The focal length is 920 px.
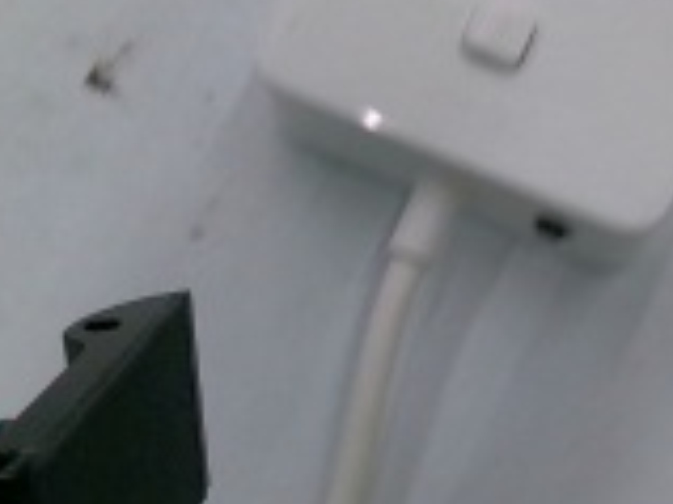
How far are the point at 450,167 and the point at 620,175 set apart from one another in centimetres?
3.2

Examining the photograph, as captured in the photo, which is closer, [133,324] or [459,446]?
[133,324]

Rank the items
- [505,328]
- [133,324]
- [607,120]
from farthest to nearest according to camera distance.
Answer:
[505,328] → [607,120] → [133,324]

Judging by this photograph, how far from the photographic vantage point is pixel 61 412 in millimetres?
79

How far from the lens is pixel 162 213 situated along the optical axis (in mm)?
210

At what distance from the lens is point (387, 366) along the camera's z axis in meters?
0.19

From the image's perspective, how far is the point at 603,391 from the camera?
188 mm

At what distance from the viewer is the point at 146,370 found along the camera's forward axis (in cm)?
9.3

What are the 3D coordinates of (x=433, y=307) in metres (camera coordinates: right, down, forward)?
(0.021, 0.012, 0.198)

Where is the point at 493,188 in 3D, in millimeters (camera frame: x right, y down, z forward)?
(31, -12, 178)

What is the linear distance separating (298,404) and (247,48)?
8.2 centimetres

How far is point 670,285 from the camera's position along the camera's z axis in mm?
192

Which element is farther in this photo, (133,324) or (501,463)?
(501,463)

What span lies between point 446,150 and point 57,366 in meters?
0.10

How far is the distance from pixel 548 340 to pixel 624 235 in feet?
0.11

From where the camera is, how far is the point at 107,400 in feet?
0.27

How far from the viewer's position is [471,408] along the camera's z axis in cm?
19.1
